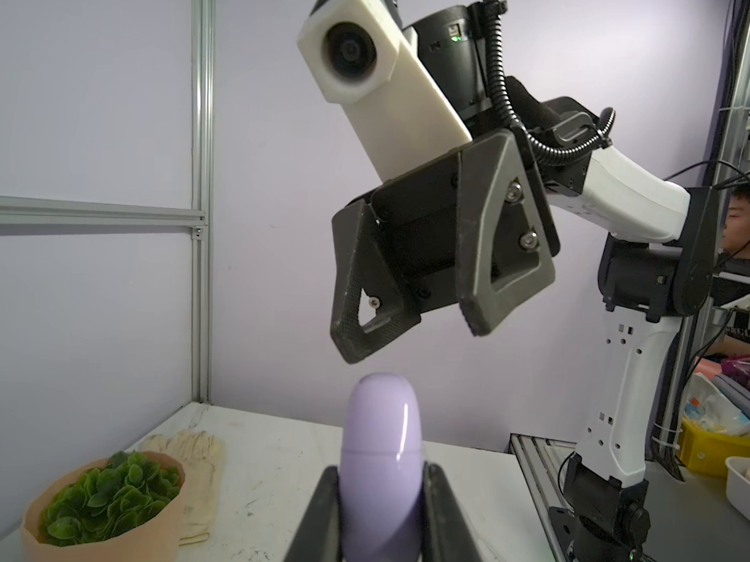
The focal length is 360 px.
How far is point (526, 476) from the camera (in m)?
0.66
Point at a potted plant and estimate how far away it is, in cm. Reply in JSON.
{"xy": [111, 551], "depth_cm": 32.6}
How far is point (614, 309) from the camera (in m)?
0.42
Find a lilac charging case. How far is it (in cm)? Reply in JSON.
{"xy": [381, 449], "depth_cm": 8.5}
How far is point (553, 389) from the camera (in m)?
0.78
